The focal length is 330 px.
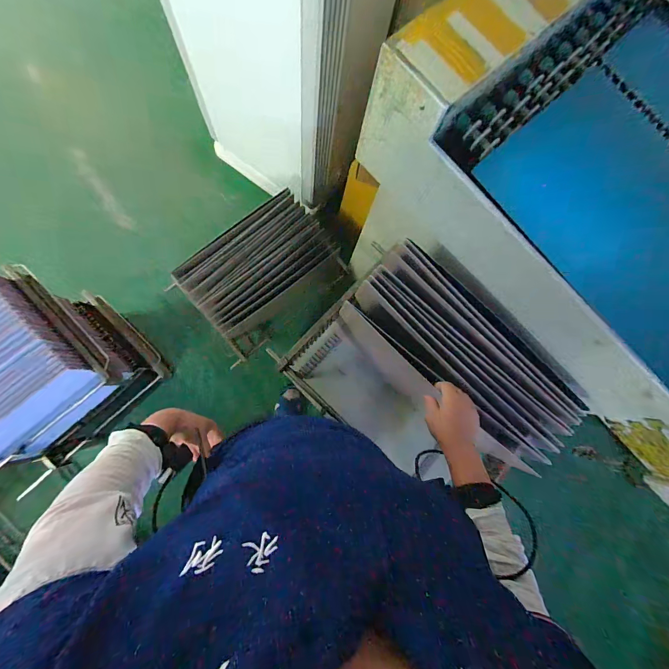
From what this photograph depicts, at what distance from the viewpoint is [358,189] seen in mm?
1159

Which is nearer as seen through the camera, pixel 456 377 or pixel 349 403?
pixel 456 377

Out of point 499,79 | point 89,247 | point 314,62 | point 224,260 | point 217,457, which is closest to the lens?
point 217,457

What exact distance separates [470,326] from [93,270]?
1.697 m

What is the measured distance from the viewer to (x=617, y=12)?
688mm

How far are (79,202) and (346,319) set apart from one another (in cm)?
136.3

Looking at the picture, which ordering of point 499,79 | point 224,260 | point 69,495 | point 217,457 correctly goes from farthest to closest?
1. point 224,260
2. point 499,79
3. point 217,457
4. point 69,495

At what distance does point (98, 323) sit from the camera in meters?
1.167

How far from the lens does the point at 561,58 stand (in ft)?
2.171

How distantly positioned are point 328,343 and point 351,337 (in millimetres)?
76

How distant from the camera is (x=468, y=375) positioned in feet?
2.246

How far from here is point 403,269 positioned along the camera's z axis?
72.6 cm

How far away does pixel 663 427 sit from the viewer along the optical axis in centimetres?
62.6

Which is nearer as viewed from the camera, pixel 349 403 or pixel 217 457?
pixel 217 457

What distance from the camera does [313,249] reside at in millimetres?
1355

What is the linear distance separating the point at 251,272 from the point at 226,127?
0.668m

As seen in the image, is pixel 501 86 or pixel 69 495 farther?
pixel 501 86

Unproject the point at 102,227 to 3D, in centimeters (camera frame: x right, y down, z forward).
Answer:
(-107.0, -49.2, 152.0)

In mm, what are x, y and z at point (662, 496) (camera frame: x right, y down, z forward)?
(734, 361, 739)

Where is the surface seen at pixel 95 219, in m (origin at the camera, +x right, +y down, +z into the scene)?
(-1.083, -0.524, 1.499)

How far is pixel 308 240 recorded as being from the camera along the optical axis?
1.321m

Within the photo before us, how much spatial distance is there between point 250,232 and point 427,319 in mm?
833

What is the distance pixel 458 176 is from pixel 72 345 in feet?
3.297
